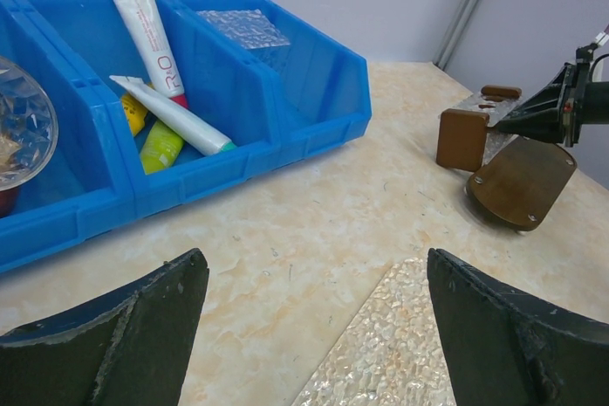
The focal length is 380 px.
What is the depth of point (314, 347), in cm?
29.4
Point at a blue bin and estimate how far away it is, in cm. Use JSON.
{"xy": [75, 203], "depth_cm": 26.6}
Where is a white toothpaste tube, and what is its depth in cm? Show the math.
Pixel: (162, 65)
Opposite edges: (141, 57), (168, 45)
Apparent size = √((168 - 141)² + (57 - 45)²) = 30 px
Real size ≈ 3.3 cm
Depth = focal length × real size / apparent size = 380 × 3.3 / 30 = 41.8 cm
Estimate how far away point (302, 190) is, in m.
0.427
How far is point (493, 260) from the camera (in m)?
0.425
